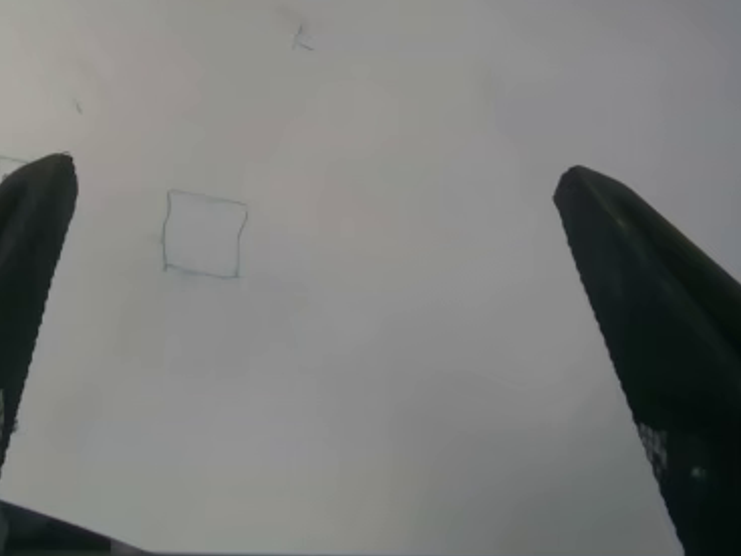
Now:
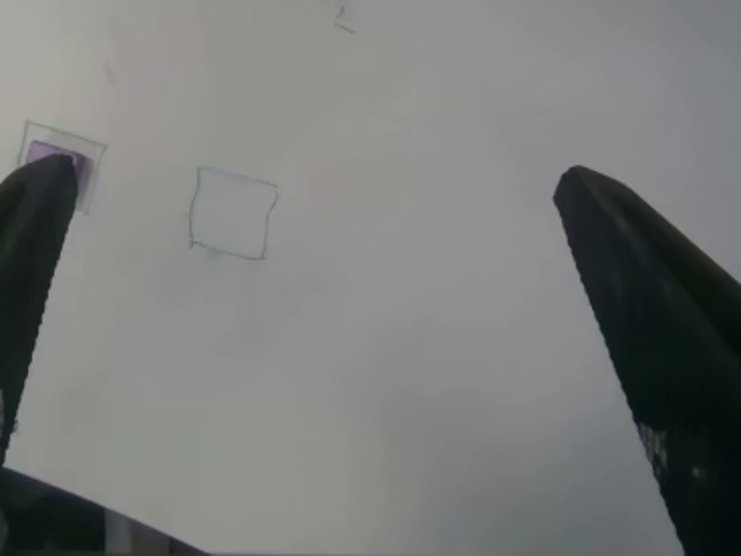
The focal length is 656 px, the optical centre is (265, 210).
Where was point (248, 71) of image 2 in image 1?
[212, 94]
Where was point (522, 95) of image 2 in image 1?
[482, 101]
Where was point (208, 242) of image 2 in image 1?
[182, 264]
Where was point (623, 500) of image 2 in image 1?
[607, 495]
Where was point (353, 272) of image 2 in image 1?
[326, 285]
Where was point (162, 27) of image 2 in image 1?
[125, 55]
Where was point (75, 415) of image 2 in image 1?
[60, 443]
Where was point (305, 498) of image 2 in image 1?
[291, 512]
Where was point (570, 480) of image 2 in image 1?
[553, 478]
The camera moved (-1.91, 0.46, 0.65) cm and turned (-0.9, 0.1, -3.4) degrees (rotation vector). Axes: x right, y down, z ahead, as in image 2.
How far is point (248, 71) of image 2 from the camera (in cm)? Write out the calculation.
Match in image 1: (212, 94)
Lens distortion: small
Without the rotation = (212, 94) rotated by (0.9, -0.1, 3.4) degrees = (218, 80)
Parallax in x = 218 - 248 = -30 px
Pixels from centre = 218 - 265 = -47 px
Depth = (focal length * move right - pixels from centre * move ahead) / parallax = (656 * (-1.91) - (-47) * 0.65) / (-30) = (-1252.96 - (-30.55)) / (-30) = -1222.41 / (-30) = 40.7 cm
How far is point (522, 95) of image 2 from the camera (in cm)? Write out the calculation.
Match in image 1: (482, 101)
Lens distortion: small
Without the rotation = (482, 101) rotated by (0.9, -0.1, 3.4) degrees = (488, 104)
Parallax in x = 488 - 522 = -34 px
Pixels from centre = 488 - 265 = 223 px
Depth = (focal length * move right - pixels from centre * move ahead) / parallax = (656 * (-1.91) - 223 * 0.65) / (-34) = (-1252.96 - 144.95) / (-34) = -1397.91 / (-34) = 41.1 cm
